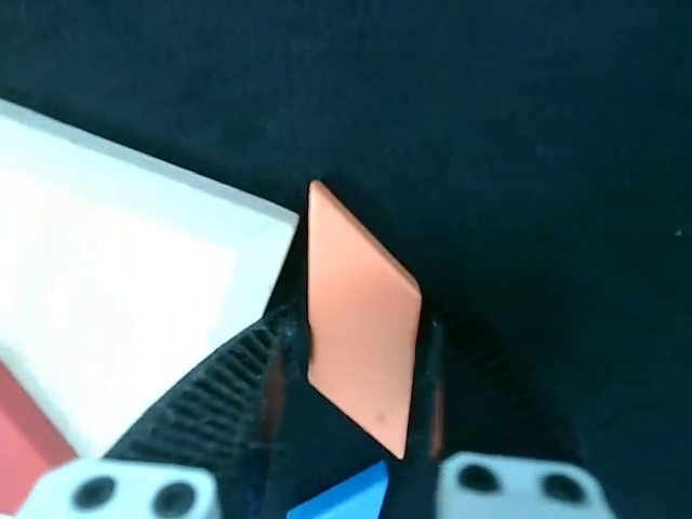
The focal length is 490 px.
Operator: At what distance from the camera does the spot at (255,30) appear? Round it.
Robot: 10 centimeters
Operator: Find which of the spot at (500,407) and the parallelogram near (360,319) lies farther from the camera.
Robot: The parallelogram near (360,319)
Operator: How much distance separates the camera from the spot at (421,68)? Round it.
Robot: 10 centimeters
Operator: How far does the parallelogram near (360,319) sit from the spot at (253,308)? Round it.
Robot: 3 centimeters
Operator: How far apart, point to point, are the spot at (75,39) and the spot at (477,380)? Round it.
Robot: 10 centimeters
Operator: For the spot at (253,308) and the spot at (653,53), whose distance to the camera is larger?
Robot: The spot at (253,308)
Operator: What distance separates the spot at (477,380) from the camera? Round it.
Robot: 10 centimeters
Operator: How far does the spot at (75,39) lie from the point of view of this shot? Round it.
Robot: 10 centimeters
